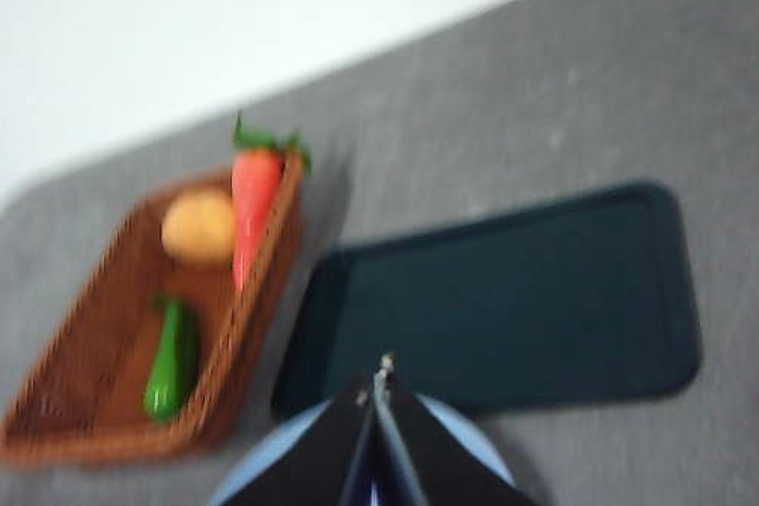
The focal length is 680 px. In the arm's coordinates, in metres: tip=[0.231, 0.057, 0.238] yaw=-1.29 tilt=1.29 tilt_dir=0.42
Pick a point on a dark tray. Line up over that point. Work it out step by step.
Dark tray: pixel (499, 300)
Going straight down, the gripper lands: below the image
Error right in the image ≈ -0.006 m
Error up in the image ≈ 0.236 m
Image right, in the arm's axes = (cos(yaw), sin(yaw)) = (cos(-1.29), sin(-1.29)) = (0.277, -0.961)
Image up, in the arm's axes = (-sin(yaw), cos(yaw)) = (0.961, 0.277)
Move = error right * image right + error up * image up = -0.006 * (0.277, -0.961) + 0.236 * (0.961, 0.277) = (0.225, 0.071) m
Target = tip + move = (0.231, 0.057) + (0.225, 0.071) = (0.456, 0.128) m
Length of the move = sqrt(0.225^2 + 0.071^2) = 0.236 m
Lined up to begin with (within 0.02 m)? 0.236 >= 0.02, so no
